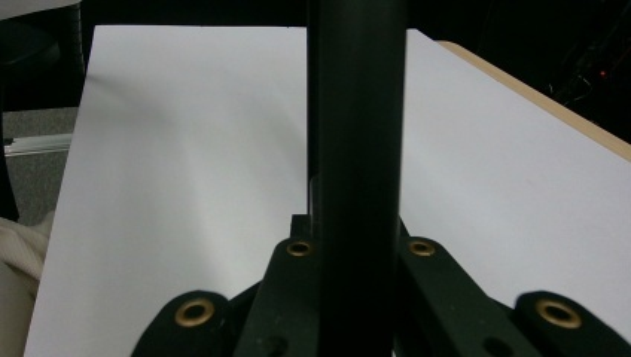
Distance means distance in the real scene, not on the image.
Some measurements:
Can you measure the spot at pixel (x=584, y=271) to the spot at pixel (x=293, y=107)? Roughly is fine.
26cm
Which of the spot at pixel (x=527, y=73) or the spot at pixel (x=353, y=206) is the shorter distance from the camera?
the spot at pixel (x=353, y=206)
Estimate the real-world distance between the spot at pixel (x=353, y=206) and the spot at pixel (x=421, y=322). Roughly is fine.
3cm
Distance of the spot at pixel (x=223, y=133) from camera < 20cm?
no
